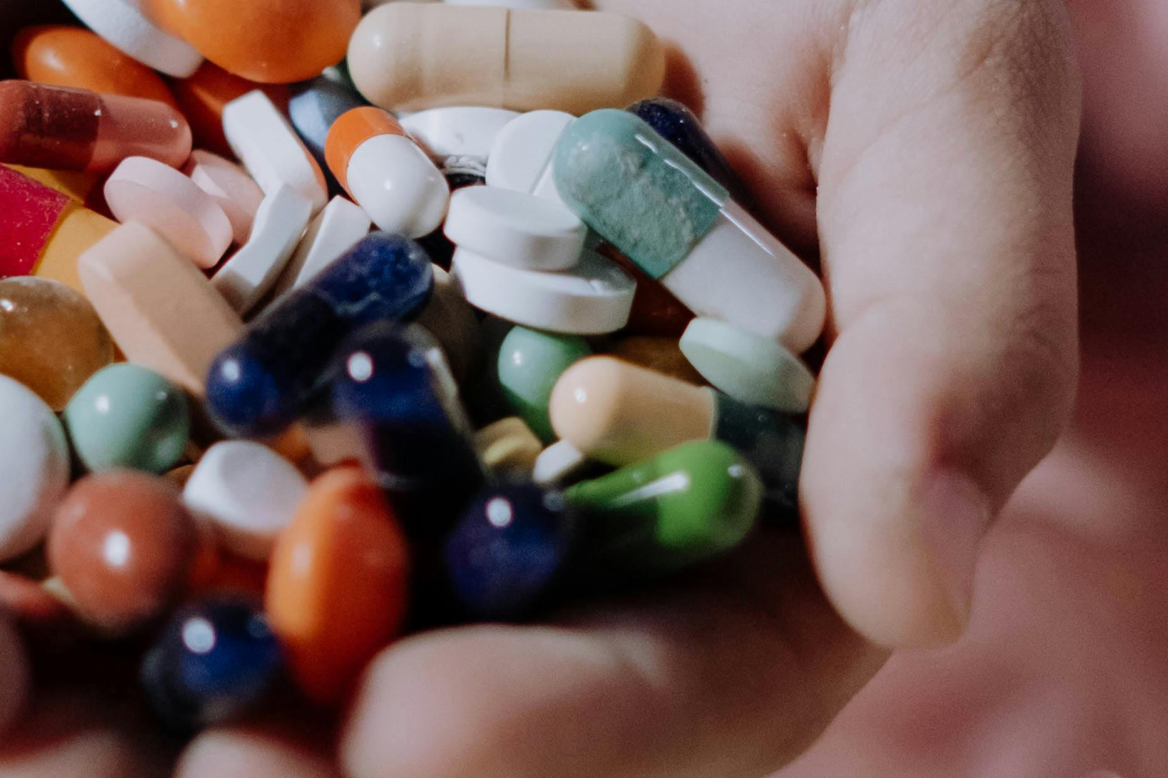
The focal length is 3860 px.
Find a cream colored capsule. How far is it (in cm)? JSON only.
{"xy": [506, 59], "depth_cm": 27.1}
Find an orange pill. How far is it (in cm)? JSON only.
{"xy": [336, 585], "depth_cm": 23.1}
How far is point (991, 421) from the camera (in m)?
0.22
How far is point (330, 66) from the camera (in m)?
0.28
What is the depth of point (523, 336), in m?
0.26
